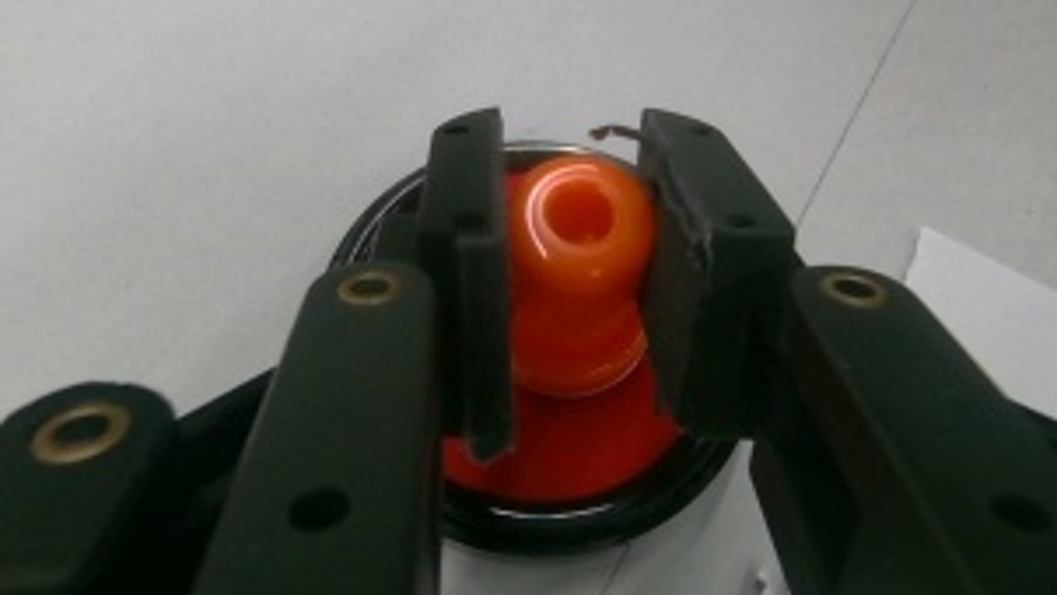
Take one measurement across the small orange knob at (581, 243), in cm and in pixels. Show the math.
Real span ≈ 3.2 cm
Endpoints: (581, 159), (581, 393)
Apparent span = 393 - 159 = 234 px
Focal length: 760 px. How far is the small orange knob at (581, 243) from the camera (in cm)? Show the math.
Distance = focal length · real span / apparent span = 760 · 3.2 / 234 = 10.4 cm
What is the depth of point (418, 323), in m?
0.068
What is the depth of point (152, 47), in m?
0.160
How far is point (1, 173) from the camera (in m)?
0.143
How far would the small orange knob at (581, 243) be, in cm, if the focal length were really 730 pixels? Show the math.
Distance = focal length · real span / apparent span = 730 · 3.2 / 234 = 10.0 cm
